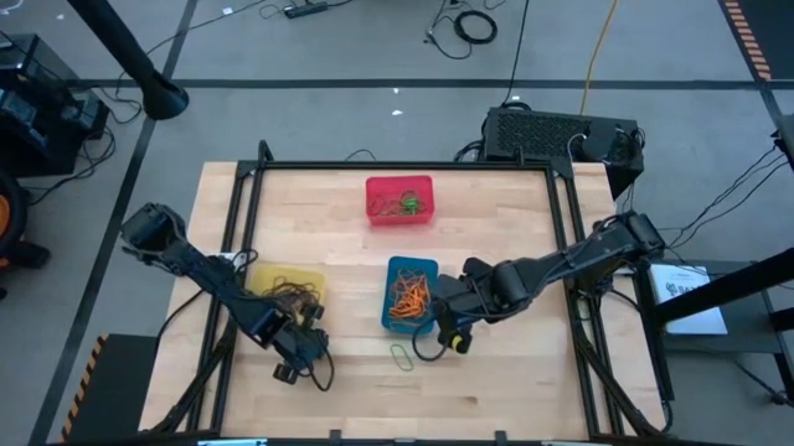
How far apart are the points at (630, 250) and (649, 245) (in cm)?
7.1
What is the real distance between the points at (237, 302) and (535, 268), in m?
0.53
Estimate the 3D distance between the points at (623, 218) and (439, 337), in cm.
38.2
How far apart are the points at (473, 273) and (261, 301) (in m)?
0.41
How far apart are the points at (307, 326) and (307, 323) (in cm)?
0.6
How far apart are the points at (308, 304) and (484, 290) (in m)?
0.45
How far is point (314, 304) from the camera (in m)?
0.92
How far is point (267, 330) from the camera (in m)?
0.80
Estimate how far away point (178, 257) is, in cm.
65.8
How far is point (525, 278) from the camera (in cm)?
61.5
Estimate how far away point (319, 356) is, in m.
0.83
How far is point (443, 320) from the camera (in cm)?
66.2
